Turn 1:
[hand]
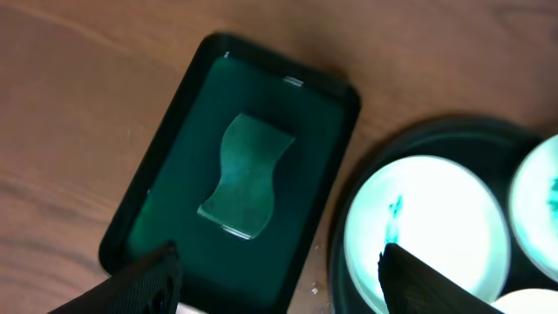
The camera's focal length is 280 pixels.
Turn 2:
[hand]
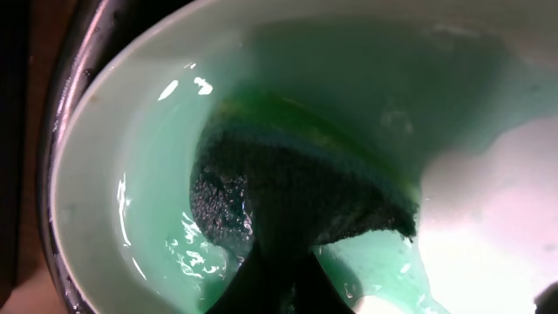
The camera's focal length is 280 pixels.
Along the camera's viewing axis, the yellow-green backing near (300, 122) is 8.4 centimetres out.
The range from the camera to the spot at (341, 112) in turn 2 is 8.1 centimetres.
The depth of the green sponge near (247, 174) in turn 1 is 30.3 centimetres.
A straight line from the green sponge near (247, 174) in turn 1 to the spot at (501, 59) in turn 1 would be 38.1 centimetres long.
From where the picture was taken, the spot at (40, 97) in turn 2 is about 8.6 centimetres away.
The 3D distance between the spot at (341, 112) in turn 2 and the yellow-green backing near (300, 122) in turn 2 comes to 1.2 centimetres.
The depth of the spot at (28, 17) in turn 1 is 33.9 centimetres.
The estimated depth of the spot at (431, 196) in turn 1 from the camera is 33.6 centimetres.
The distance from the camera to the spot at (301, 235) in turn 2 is 8.8 centimetres.
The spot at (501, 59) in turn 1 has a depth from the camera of 38.5 centimetres.
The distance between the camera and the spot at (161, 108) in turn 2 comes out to 8.3 centimetres.
